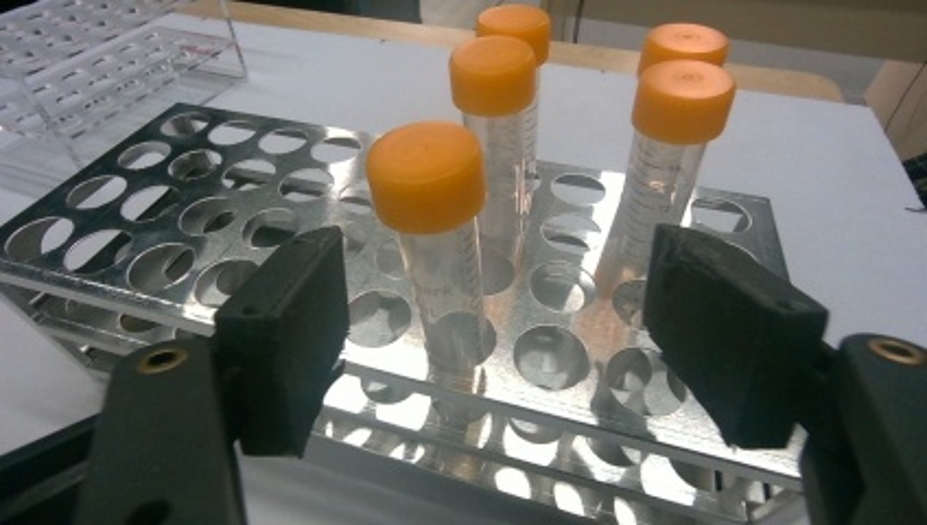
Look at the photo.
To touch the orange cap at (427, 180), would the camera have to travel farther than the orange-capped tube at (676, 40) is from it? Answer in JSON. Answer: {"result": "no"}
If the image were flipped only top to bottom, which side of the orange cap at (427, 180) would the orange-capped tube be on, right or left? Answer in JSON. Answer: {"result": "right"}
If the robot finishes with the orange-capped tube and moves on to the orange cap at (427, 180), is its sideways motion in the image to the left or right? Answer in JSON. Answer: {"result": "left"}
